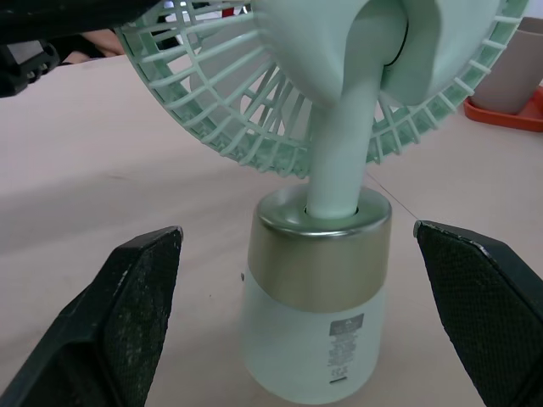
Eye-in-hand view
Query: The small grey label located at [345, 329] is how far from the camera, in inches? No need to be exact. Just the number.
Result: 5
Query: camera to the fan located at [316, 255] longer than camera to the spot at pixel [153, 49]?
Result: Yes
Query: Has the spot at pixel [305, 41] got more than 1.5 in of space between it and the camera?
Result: Yes
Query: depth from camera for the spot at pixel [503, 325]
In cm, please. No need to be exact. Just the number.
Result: 6
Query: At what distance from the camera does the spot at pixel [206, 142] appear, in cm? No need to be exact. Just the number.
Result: 11
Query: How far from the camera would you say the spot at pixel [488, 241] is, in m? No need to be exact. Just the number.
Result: 0.07
